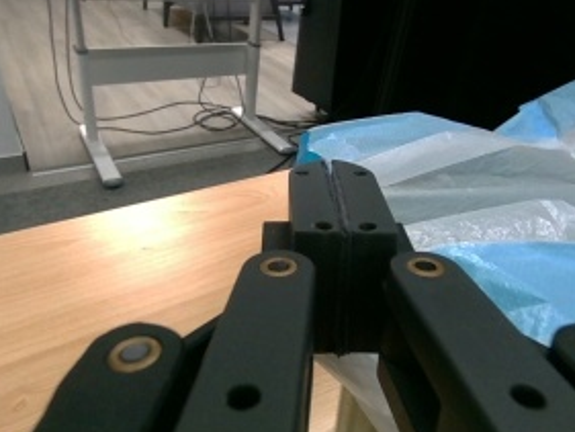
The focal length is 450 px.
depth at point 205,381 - 0.05 meters
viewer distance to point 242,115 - 2.23 meters
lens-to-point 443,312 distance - 0.07 meters
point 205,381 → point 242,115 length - 2.24 meters
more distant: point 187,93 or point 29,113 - point 187,93
